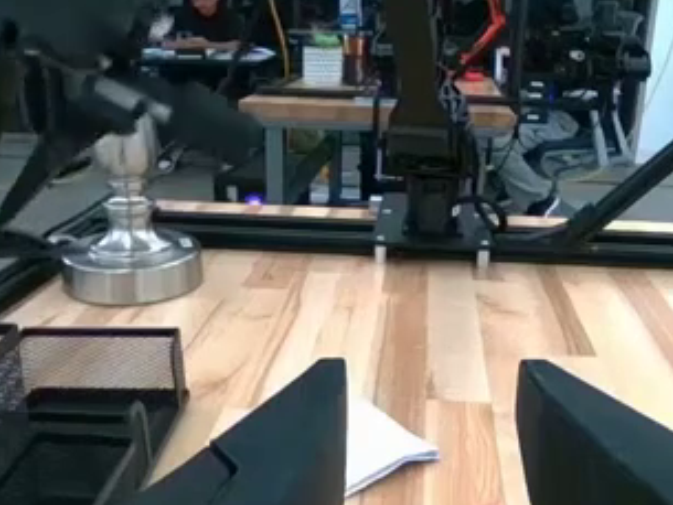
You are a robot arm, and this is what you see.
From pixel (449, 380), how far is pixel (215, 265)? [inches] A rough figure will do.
13 in.
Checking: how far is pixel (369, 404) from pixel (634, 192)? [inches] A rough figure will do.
17 in.
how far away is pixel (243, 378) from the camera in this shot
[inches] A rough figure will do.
20 in.
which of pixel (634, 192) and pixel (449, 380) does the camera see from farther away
Pixel (634, 192).
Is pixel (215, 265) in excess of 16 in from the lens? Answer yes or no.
Yes.
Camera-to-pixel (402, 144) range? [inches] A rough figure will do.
28 in.
